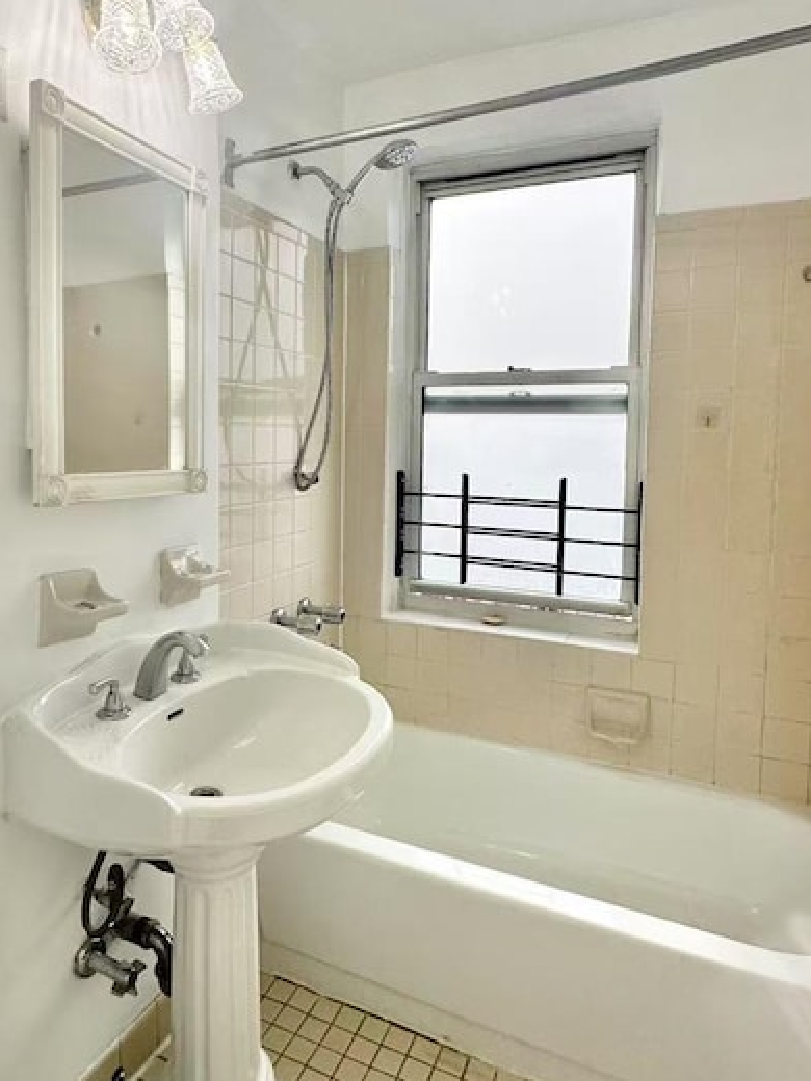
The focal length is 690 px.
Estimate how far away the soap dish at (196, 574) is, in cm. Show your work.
Opposite edges: (157, 578), (227, 578)
True size: about 14.2 cm
Apparent size = 227 - 157 = 70 px
Distance = focal length * true size / apparent size = 690 * 14.2 / 70 = 140.0 cm
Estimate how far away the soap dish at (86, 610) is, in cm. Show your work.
Opposite edges: (38, 608), (127, 608)
True size: about 15.0 cm
Apparent size = 127 - 38 = 89 px
Distance = focal length * true size / apparent size = 690 * 15.0 / 89 = 116.3 cm
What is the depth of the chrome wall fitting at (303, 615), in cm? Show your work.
Opposite edges: (275, 609), (340, 627)
True size: about 18.9 cm
Apparent size = sqrt((340 - 275)^2 + (627 - 609)^2) = 67 px
Distance = focal length * true size / apparent size = 690 * 18.9 / 67 = 194.6 cm
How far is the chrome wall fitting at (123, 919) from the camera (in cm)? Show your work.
Opposite edges: (118, 860), (118, 995)
True size: about 23.6 cm
Apparent size = 995 - 860 = 135 px
Distance = focal length * true size / apparent size = 690 * 23.6 / 135 = 120.6 cm
